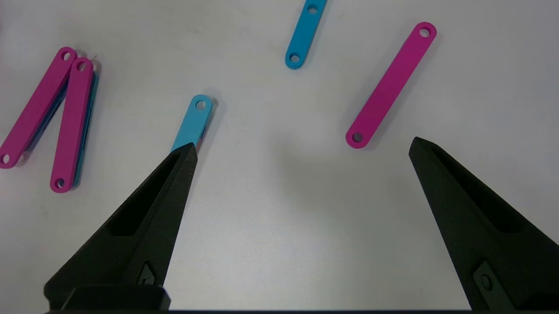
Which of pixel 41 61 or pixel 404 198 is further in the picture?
pixel 41 61

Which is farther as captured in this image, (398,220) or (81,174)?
(81,174)

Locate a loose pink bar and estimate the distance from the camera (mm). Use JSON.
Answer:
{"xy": [388, 87], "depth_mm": 244}

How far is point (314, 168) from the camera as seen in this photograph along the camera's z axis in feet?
0.828

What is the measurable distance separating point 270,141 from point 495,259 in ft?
0.656

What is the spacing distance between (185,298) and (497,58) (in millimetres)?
349

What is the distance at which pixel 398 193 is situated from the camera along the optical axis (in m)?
0.244

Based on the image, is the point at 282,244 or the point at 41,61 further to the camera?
the point at 41,61

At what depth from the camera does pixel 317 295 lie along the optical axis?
0.782 ft

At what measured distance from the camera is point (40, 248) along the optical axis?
0.262 meters

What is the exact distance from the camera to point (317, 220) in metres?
0.246

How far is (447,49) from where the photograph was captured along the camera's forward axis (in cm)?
25.7

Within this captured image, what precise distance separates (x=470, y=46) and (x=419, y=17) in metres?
0.052

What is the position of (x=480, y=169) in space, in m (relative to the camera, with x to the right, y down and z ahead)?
(0.171, 0.008, 0.242)

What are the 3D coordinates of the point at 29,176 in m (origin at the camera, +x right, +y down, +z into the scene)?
(-0.243, 0.016, 0.272)

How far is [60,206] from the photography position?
26.6 cm

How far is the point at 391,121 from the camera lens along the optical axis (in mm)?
253
